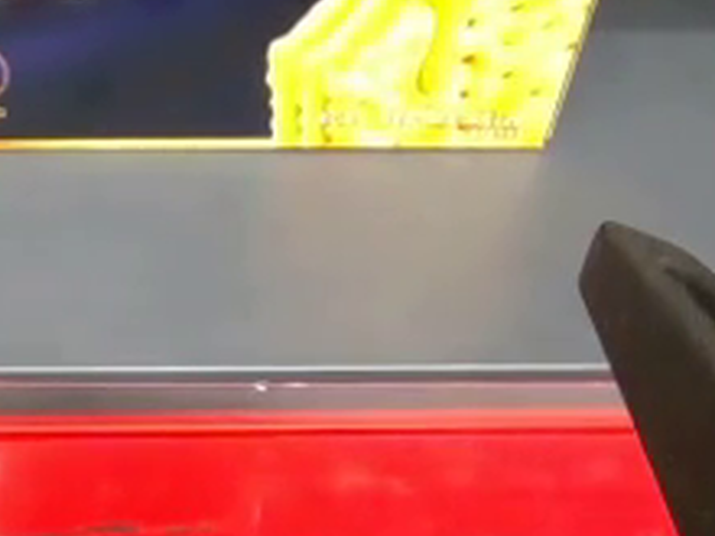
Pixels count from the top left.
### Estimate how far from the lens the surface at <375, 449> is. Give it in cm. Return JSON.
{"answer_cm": 22.9}

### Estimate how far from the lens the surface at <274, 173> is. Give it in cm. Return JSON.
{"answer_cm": 28.0}

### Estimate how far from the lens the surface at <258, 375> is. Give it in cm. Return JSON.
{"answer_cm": 22.6}

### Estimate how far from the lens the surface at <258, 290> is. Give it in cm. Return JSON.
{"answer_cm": 24.5}

